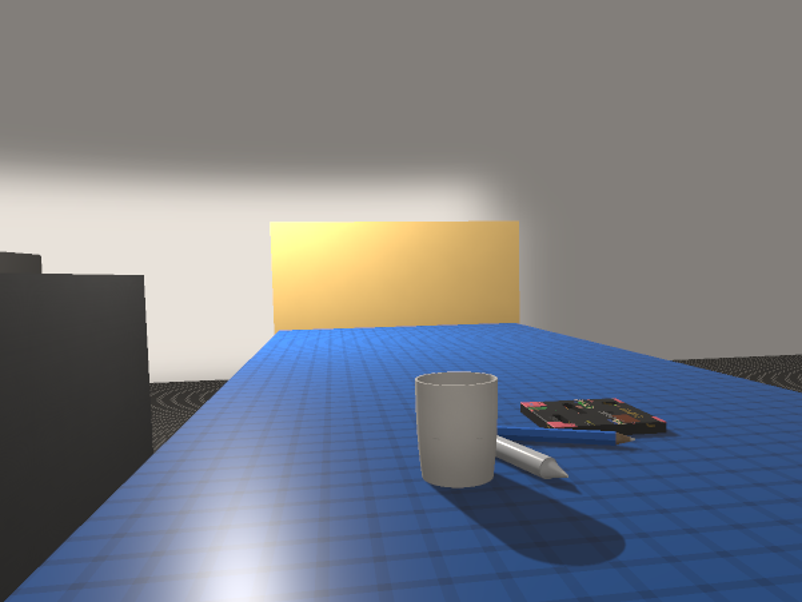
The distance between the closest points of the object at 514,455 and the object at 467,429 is 1.4 cm.
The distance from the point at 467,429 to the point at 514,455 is 5.3 cm.
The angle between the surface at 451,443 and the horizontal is 87 degrees.
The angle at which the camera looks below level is 2 degrees.
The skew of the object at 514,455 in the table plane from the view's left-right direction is 66 degrees.
